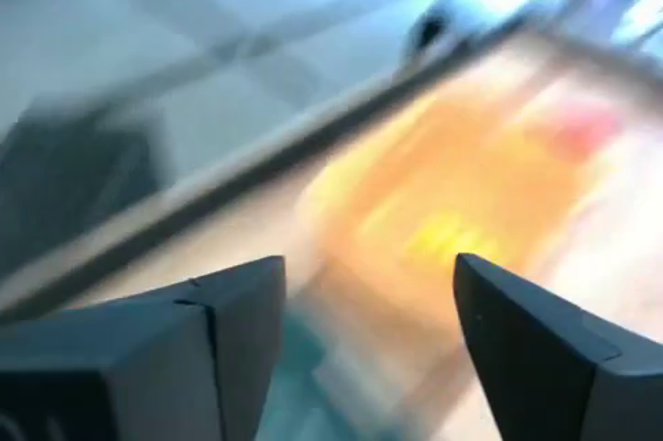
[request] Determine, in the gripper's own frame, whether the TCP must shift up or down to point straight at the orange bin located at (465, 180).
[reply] down
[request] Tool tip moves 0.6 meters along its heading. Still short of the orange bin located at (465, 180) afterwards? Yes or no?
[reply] no
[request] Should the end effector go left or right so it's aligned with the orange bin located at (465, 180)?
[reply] right
